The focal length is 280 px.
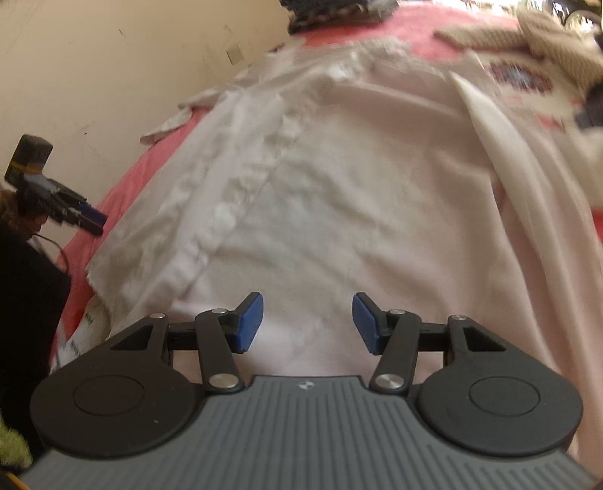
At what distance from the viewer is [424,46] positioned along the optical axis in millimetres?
450

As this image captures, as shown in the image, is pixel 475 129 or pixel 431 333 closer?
pixel 431 333

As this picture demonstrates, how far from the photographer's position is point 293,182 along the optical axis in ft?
0.97

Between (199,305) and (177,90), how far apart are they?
118.3 cm

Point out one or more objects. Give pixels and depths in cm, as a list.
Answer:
- cream-painted wall [113,75]: 77.7 cm

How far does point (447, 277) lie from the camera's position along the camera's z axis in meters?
0.18

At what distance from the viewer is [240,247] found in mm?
268

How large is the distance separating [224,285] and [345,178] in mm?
157

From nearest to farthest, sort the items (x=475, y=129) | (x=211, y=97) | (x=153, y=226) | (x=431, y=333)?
(x=431, y=333) < (x=475, y=129) < (x=153, y=226) < (x=211, y=97)

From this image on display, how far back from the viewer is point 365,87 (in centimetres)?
35.0

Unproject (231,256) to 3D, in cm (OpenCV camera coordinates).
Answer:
(-7.2, 1.2, 26.5)

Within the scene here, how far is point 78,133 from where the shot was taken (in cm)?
75.8

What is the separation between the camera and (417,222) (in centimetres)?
22.1

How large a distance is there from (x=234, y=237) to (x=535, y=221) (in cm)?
27.5

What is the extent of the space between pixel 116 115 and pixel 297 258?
1119 millimetres

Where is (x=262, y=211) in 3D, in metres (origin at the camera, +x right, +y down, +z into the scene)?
(-0.045, -0.034, 0.285)

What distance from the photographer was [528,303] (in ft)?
0.47

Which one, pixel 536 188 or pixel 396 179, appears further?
pixel 396 179
